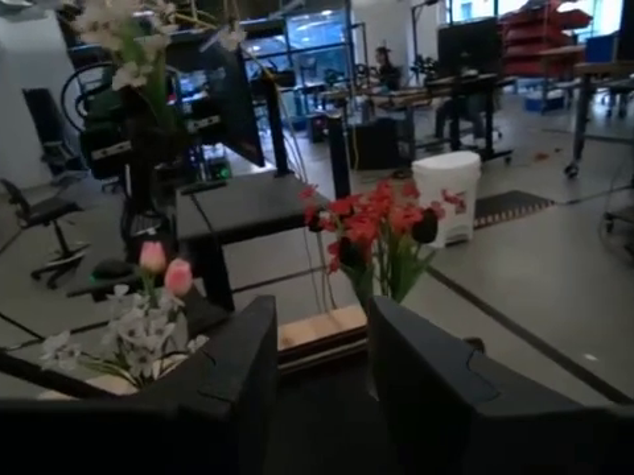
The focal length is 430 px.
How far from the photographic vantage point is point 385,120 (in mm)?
5059

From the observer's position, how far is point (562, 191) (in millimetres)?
3889

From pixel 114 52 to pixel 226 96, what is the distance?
87.5 cm

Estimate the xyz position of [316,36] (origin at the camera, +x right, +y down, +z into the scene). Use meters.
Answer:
(-0.017, -2.554, 5.480)

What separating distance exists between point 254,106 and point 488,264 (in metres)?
2.219

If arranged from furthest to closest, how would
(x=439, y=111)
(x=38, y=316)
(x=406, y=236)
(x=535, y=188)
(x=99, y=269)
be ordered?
(x=439, y=111), (x=535, y=188), (x=38, y=316), (x=99, y=269), (x=406, y=236)

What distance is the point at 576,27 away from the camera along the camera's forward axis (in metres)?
4.990

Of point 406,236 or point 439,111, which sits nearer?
point 406,236

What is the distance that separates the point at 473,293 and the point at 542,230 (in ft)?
3.483

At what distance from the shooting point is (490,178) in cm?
450.2

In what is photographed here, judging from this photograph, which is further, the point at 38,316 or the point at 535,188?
the point at 535,188

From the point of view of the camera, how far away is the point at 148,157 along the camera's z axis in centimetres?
52.7

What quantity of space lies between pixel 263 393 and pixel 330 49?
5.959 metres

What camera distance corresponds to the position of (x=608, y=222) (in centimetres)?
314.2

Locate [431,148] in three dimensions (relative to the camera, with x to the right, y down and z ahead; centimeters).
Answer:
(133.3, -104.9, 519.3)

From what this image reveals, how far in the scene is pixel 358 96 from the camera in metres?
5.548

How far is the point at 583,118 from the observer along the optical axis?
3.852 meters
